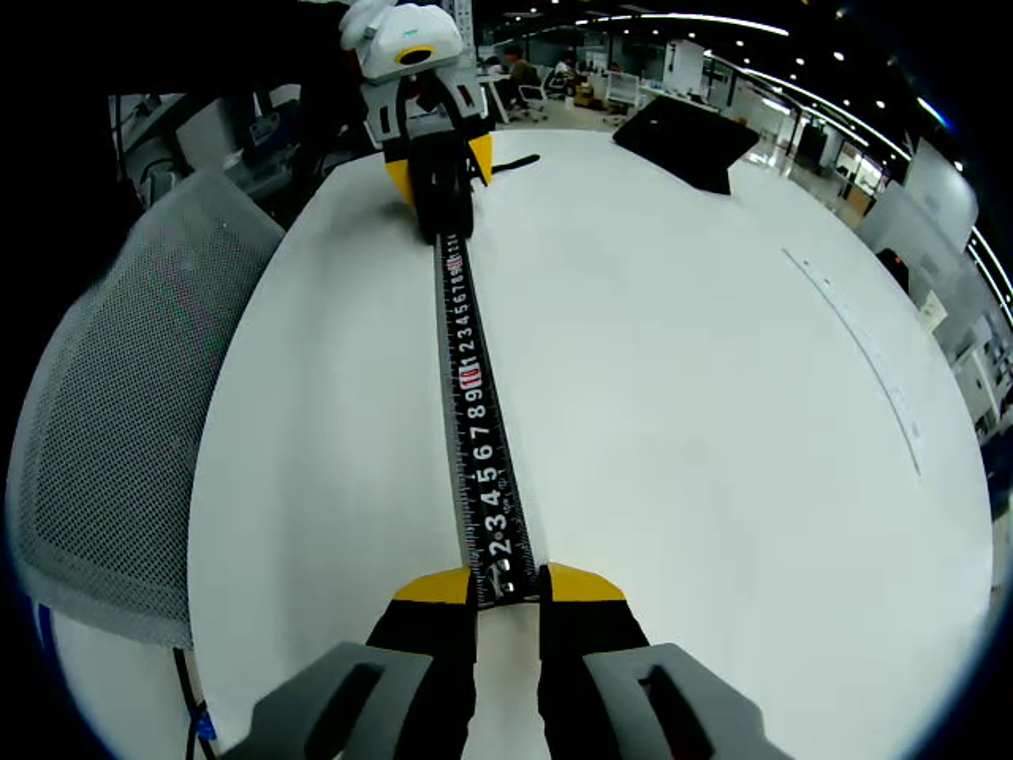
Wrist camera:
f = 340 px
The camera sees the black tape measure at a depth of 12 centimetres.
